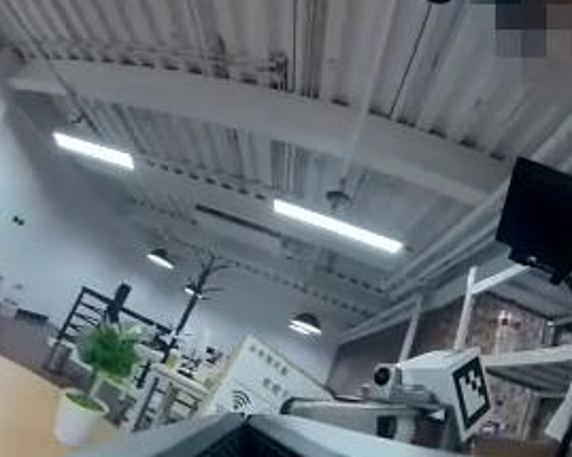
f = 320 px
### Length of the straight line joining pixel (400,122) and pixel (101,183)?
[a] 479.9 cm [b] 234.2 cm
[a]

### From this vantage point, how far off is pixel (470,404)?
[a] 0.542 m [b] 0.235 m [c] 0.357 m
[b]

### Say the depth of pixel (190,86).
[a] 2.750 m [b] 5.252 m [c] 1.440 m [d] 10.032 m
[a]

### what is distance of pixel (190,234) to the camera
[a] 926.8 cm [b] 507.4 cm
[b]

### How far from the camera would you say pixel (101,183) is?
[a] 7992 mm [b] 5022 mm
[b]

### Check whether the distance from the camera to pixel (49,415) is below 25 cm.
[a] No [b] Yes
[a]

